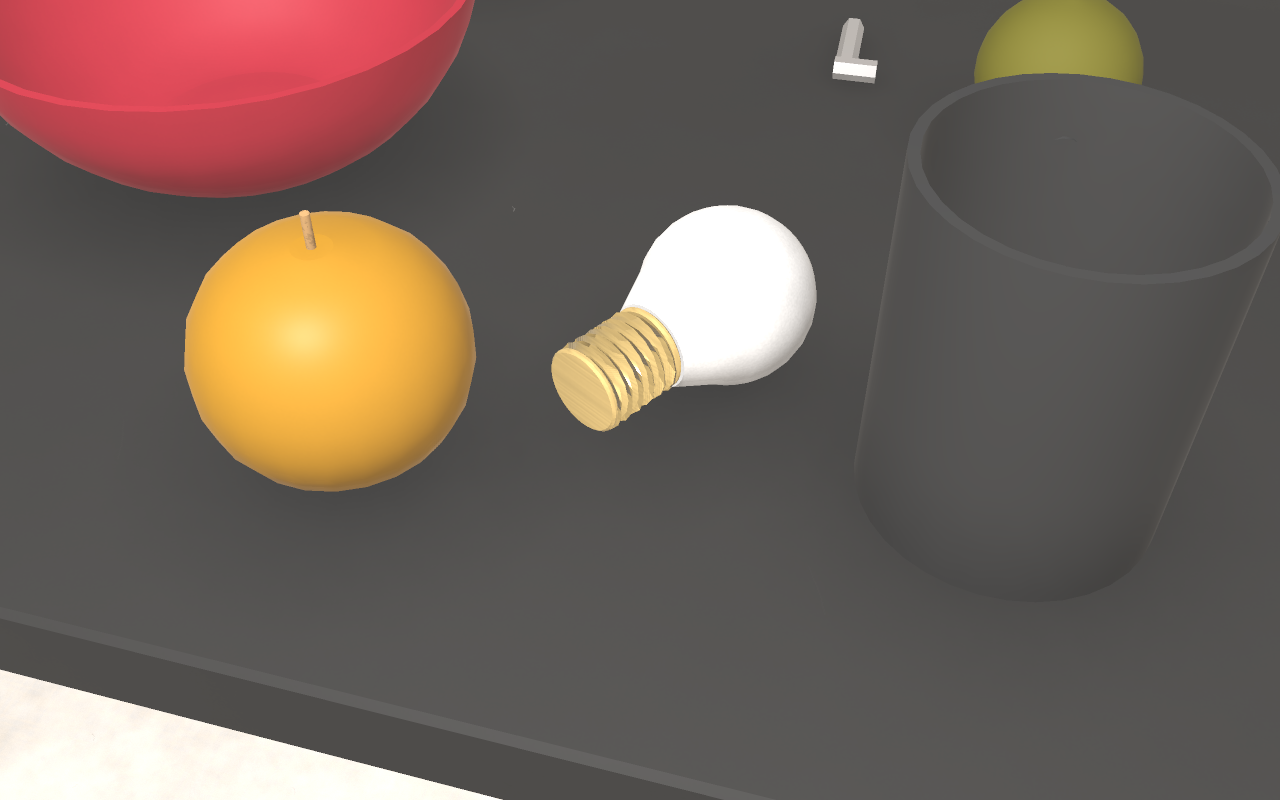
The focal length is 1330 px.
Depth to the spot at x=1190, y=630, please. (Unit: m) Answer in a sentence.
The distance between the camera and the spot at x=1190, y=630 comes out to 0.329 meters.
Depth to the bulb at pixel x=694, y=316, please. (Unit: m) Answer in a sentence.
The distance between the camera and the bulb at pixel x=694, y=316 comes out to 0.356 meters.
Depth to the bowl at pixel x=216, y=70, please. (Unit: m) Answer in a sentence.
The distance between the camera and the bowl at pixel x=216, y=70 comes out to 0.511 meters.
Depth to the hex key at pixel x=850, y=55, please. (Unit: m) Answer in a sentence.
The distance between the camera and the hex key at pixel x=850, y=55 comes out to 0.517 meters.
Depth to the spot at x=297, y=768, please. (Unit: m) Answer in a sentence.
The distance between the camera and the spot at x=297, y=768 comes out to 1.180 meters.
